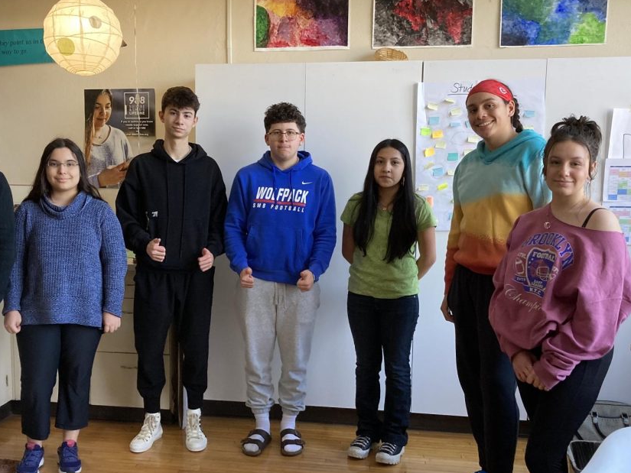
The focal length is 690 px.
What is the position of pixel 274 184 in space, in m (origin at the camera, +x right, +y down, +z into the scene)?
(-0.19, -0.23, 3.09)

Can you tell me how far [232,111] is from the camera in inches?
134

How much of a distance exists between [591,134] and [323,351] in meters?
1.85

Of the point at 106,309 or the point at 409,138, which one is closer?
the point at 106,309

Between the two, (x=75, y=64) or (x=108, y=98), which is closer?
(x=75, y=64)

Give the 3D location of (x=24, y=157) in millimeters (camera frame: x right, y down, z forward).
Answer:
(-1732, -470, 4048)

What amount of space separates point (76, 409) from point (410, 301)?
1.48 metres

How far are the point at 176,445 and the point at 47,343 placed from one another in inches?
32.7

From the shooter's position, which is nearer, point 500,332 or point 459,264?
point 500,332

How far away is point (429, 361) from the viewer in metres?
3.37

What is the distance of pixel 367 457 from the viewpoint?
10.0 feet

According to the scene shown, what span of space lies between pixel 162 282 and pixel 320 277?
756 millimetres

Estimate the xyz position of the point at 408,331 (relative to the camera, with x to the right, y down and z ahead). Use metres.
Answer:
(0.40, 0.41, 2.99)

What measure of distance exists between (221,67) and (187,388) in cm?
155

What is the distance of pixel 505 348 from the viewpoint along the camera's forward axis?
2.05 metres

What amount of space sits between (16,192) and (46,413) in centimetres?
175

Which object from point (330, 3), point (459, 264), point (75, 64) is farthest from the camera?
point (330, 3)

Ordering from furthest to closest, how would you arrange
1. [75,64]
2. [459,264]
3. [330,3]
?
[330,3]
[75,64]
[459,264]

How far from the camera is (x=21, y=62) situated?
3.98 meters

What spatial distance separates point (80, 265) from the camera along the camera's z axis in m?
2.71

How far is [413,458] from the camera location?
308 cm

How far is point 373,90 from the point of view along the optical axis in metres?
3.32

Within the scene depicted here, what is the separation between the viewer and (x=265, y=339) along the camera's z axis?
10.3 ft
